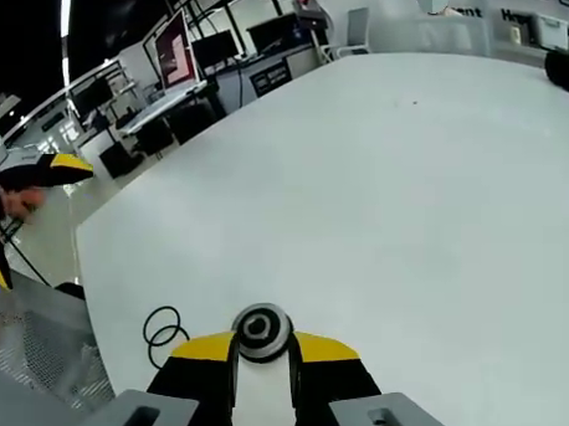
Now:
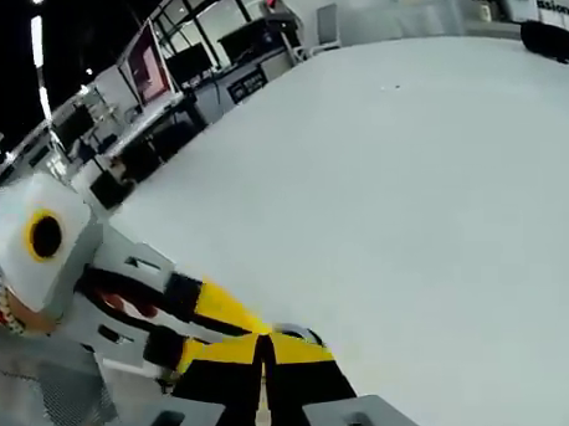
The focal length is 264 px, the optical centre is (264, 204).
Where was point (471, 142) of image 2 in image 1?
[479, 165]
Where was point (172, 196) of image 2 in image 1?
[186, 180]
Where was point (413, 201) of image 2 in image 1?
[414, 215]
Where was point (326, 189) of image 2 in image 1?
[334, 192]
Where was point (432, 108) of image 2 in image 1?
[448, 127]
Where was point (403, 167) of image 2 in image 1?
[410, 180]
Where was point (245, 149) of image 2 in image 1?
[262, 143]
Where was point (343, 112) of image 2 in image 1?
[361, 119]
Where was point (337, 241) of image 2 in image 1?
[338, 242]
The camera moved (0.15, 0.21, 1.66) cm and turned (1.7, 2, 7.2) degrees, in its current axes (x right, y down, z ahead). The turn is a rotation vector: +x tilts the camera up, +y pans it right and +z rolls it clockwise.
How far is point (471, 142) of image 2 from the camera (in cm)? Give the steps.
Match in image 1: (479, 165)
Lens distortion: too large to triangulate
Depth by eye ≈ 22.9 cm
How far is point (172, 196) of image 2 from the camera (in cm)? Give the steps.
Match in image 1: (186, 180)
Lens distortion: small
Without the rotation = (186, 180) rotated by (-1.7, -2, -7.2) degrees = (174, 198)
Disparity in x = 174 - 172 = 2 px, too small to triangulate
Depth by eye ≈ 49.5 cm
